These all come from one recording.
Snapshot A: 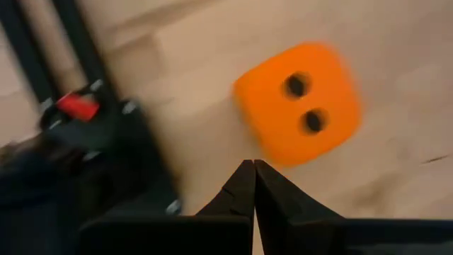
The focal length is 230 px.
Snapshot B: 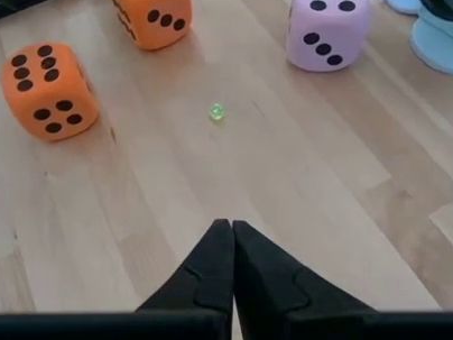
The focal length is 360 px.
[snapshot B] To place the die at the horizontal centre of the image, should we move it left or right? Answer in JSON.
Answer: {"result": "right"}
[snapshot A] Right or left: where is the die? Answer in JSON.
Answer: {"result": "right"}
